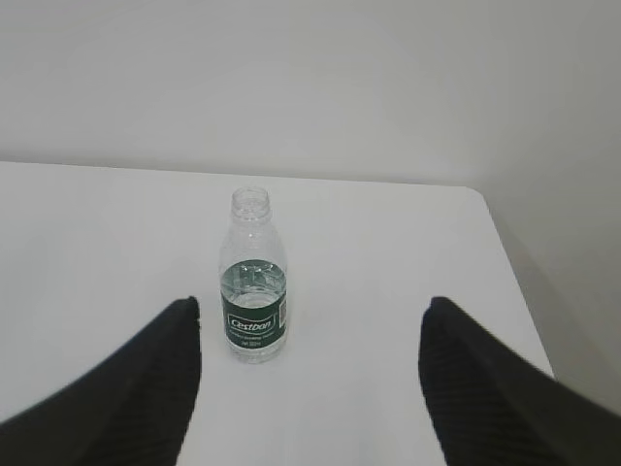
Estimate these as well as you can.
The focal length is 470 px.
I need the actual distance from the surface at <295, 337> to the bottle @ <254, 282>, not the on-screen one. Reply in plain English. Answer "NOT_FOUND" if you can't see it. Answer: The distance from the surface at <295, 337> to the bottle @ <254, 282> is 113 mm.
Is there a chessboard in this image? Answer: Nope.
